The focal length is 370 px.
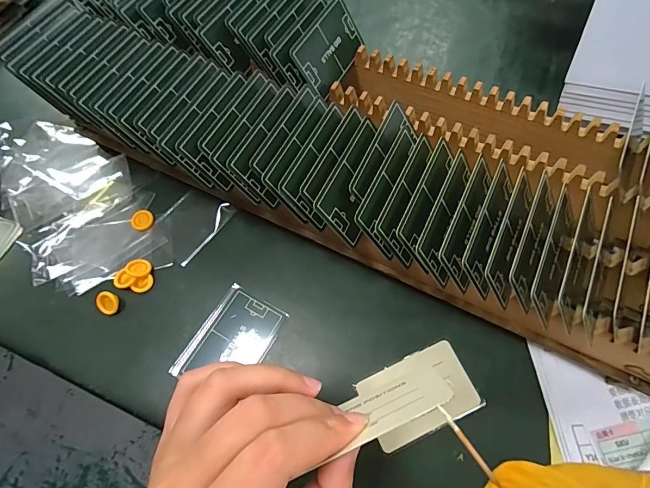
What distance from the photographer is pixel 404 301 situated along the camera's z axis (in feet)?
1.04

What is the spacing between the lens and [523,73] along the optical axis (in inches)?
15.88

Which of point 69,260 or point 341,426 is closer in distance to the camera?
point 341,426

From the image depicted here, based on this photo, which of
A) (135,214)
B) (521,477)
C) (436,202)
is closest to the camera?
(521,477)

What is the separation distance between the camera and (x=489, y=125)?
317 mm

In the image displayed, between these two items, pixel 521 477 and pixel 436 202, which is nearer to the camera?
pixel 521 477

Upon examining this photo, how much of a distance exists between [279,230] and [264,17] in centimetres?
18.6

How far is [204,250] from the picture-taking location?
35.5 centimetres

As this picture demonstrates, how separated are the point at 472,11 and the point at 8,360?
4.688 feet

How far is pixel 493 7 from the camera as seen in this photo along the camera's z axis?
1.480ft

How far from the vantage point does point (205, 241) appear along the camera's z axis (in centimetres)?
35.8

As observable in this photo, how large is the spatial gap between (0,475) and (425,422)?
4.082ft

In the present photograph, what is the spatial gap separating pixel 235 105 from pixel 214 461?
0.23m

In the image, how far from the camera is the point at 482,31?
0.43 meters

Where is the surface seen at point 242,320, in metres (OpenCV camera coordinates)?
(-0.070, 0.066, 0.321)

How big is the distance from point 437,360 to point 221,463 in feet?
0.66

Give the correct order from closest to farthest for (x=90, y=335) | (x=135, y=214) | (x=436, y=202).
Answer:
(x=436, y=202), (x=90, y=335), (x=135, y=214)

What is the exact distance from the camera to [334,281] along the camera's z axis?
32.9 cm

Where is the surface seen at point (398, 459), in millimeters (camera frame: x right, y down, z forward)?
(55, 160, 271)

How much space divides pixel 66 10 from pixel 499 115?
1.306 feet

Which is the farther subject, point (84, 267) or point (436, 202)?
point (84, 267)

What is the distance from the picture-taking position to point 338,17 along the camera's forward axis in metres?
0.32

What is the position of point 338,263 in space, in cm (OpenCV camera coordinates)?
(1.3, 1.8, 33.4)
